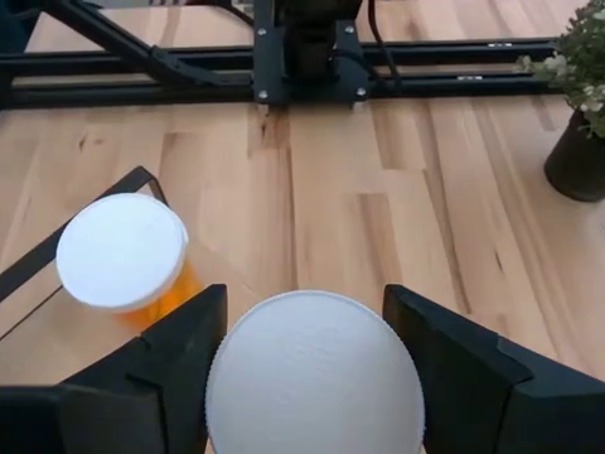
1. What's the depth to the white-capped bottle near [313, 373]?
8.0 cm.
2. camera distance: pixel [455, 296] less than the orange bottle near [125, 256]?
No.
3. Give an estimate of the distance between the white-capped bottle near [313, 373] and pixel [603, 207].
45.0 cm.
4. Please identify which of pixel [603, 207] and pixel [177, 221] is nearest the camera.
Pixel [177, 221].
5. Can you measure pixel [499, 30] to the orange bottle near [125, 256]?
57.8 cm.
6. How far off is pixel [294, 19] from whoever took this picture?
40.1 cm.
7. I'd like the distance from the camera to pixel [385, 138].
45.2 cm.
